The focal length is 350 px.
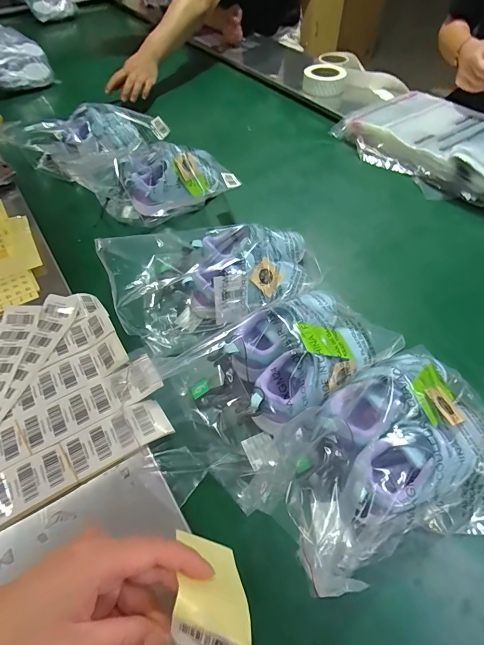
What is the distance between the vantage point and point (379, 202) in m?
0.710

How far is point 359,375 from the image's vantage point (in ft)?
1.347

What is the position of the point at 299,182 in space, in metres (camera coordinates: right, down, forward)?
(0.123, -0.302, 0.753)

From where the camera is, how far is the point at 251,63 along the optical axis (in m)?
1.249

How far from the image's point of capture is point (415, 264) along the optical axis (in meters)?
0.586

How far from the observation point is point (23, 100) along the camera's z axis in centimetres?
99.9

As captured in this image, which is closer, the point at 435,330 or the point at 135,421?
the point at 135,421

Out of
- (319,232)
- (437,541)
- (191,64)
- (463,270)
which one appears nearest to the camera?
(437,541)

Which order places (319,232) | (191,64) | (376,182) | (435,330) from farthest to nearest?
1. (191,64)
2. (376,182)
3. (319,232)
4. (435,330)

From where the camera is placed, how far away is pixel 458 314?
0.523 m

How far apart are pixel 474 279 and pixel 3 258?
75.2cm

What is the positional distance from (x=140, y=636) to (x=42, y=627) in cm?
5.8

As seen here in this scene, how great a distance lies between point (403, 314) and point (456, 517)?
11.00 inches

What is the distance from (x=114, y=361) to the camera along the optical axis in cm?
44.9

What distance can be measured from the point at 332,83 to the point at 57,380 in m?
1.012

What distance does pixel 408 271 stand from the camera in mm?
579

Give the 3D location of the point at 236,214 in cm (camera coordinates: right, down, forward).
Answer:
(-1.1, -21.3, 68.5)

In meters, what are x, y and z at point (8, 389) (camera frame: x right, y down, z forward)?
(-0.284, 0.081, 0.424)

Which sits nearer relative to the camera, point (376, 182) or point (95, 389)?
point (95, 389)

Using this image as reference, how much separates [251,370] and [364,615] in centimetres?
25.9

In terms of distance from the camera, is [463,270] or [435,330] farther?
[463,270]

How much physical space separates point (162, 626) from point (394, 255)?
1.921ft

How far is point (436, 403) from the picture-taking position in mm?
372
